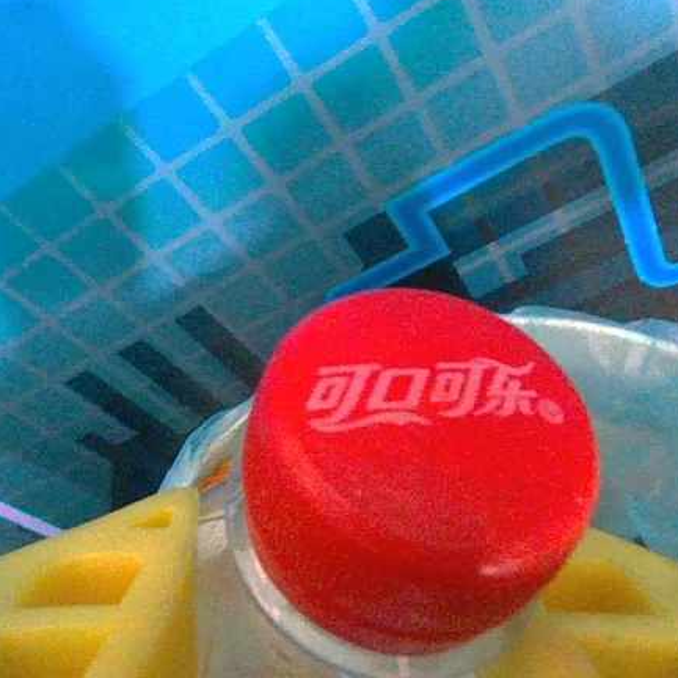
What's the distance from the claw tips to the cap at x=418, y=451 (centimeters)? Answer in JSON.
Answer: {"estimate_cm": 4.5}
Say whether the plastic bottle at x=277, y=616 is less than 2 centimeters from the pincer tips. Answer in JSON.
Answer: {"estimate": false}
